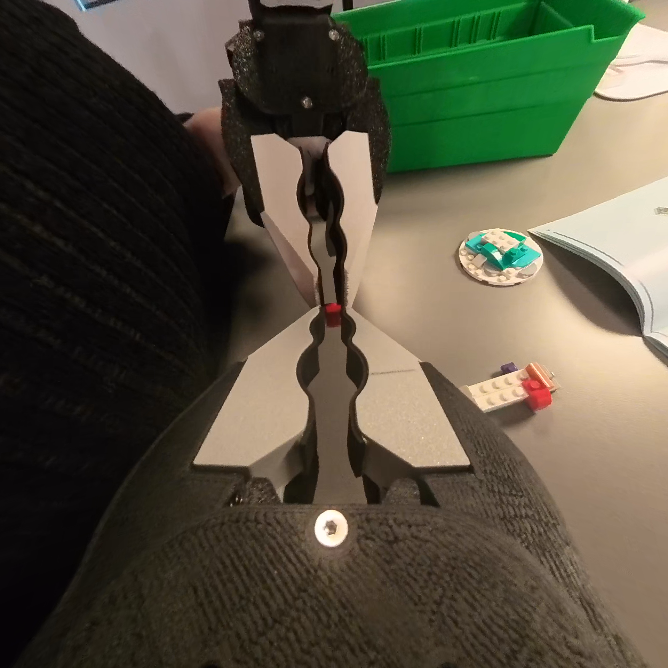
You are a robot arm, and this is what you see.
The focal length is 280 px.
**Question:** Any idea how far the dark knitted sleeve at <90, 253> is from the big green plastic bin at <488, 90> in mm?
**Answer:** Around 332 millimeters, point to point.

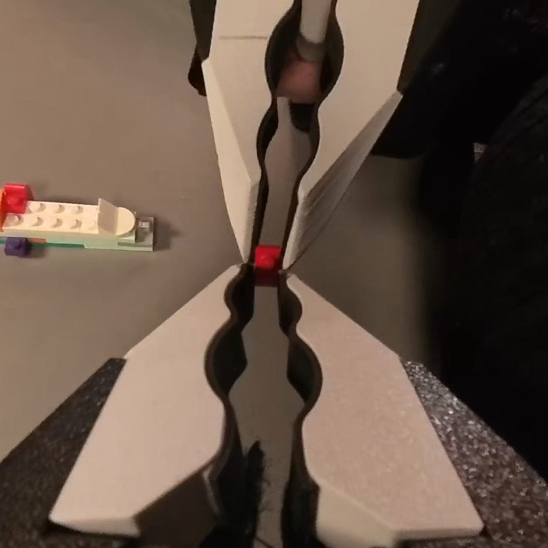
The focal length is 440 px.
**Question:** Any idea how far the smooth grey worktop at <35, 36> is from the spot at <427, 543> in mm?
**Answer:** Around 325 millimeters, point to point.

